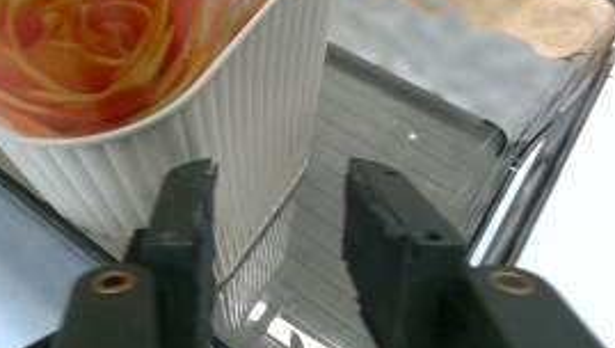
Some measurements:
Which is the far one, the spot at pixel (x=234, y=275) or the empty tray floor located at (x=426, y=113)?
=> Probably the empty tray floor located at (x=426, y=113).
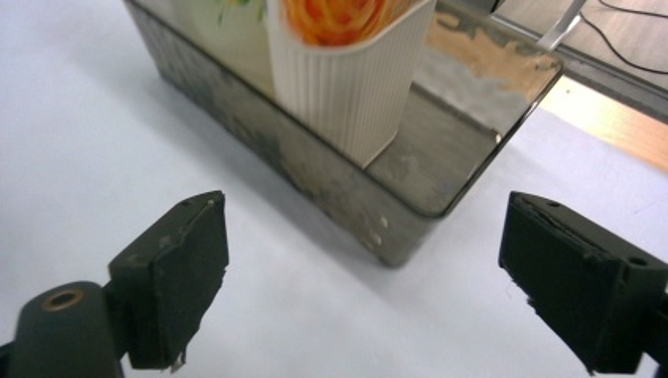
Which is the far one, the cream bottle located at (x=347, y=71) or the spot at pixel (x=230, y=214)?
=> Probably the spot at pixel (x=230, y=214).
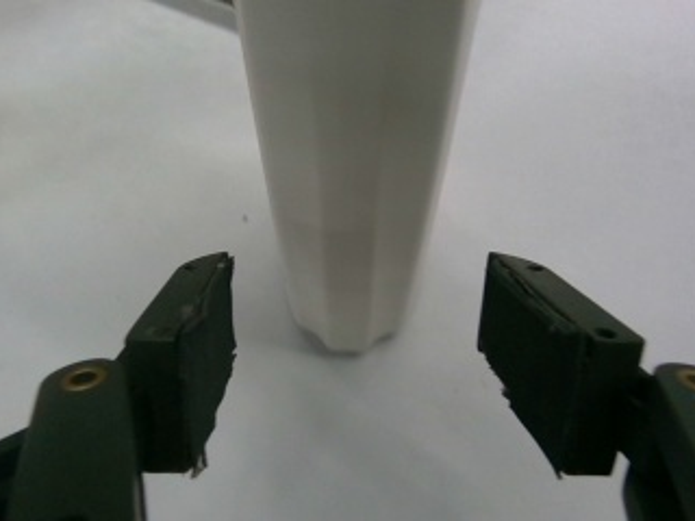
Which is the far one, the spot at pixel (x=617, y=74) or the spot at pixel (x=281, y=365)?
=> Probably the spot at pixel (x=617, y=74).
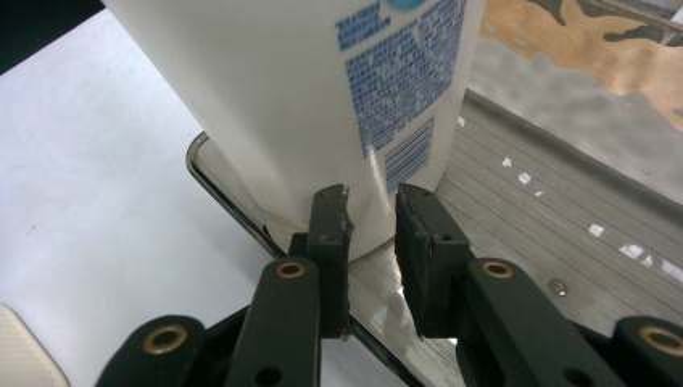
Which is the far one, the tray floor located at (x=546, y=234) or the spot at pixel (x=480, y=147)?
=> Probably the spot at pixel (x=480, y=147).
